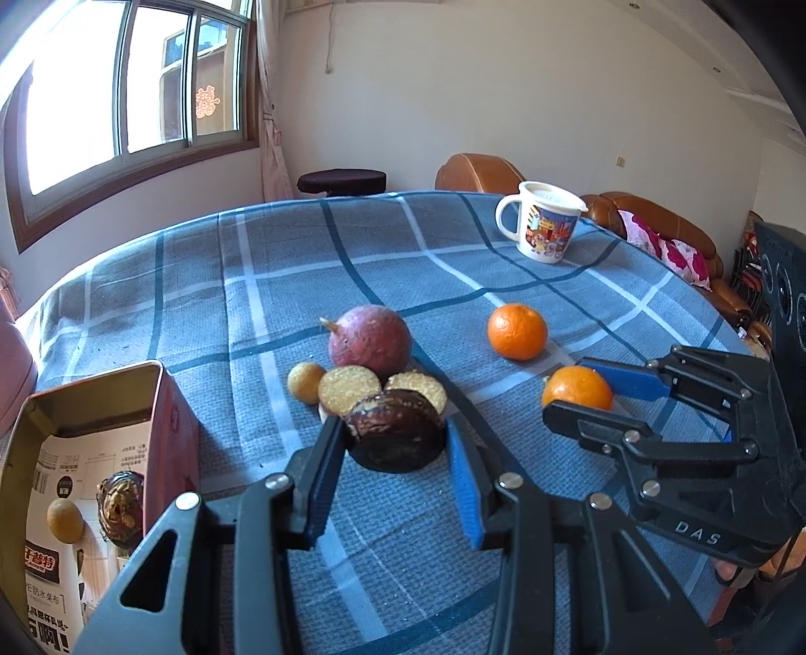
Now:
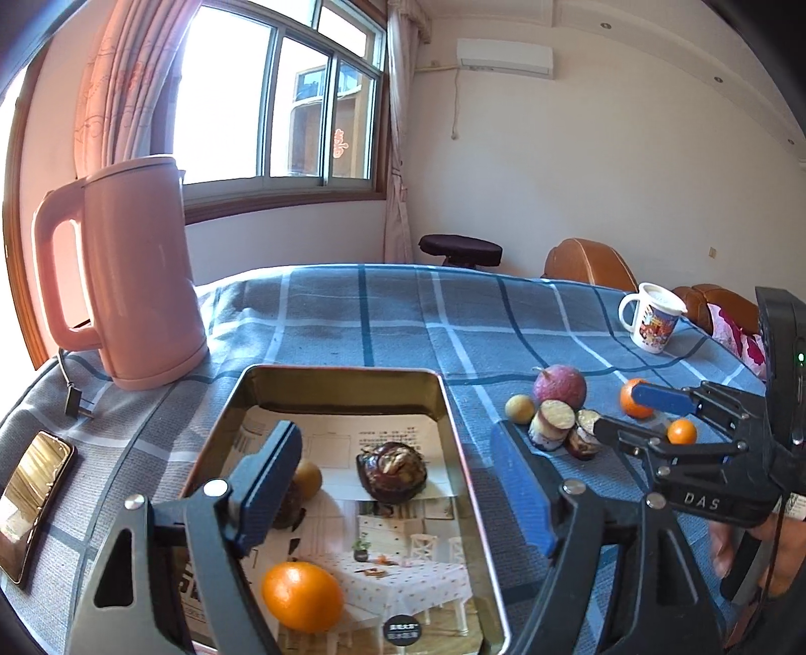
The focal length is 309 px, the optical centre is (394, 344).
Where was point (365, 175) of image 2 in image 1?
[235, 126]
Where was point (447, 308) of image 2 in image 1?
[253, 254]
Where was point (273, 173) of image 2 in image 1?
[133, 148]
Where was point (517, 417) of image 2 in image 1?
[301, 397]
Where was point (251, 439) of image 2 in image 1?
[47, 476]
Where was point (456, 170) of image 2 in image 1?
[332, 103]
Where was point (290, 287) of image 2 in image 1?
[92, 281]
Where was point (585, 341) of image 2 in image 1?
[447, 259]
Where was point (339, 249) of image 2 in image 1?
[214, 208]
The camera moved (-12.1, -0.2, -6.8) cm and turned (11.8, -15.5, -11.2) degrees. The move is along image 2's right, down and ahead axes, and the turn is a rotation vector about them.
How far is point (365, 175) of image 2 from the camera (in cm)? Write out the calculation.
In image 1: (235, 126)
Lens distortion: too large to triangulate
Depth ≈ 205.2 cm
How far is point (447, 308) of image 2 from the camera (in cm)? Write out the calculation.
In image 1: (253, 254)
Lens distortion: too large to triangulate
Depth ≈ 40.9 cm
